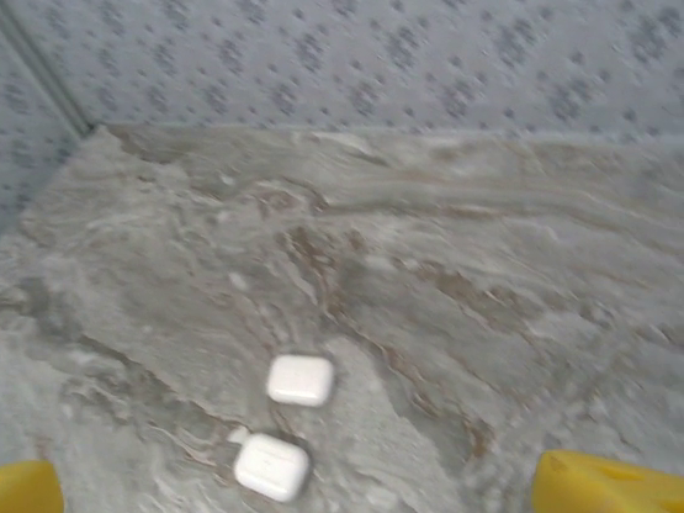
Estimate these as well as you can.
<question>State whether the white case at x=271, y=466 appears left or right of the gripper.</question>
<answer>left</answer>
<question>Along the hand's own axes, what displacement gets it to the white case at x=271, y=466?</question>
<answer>left 1.6 cm, down 21.4 cm and forward 22.0 cm</answer>
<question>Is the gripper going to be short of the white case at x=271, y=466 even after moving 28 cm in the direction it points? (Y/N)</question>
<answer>N</answer>
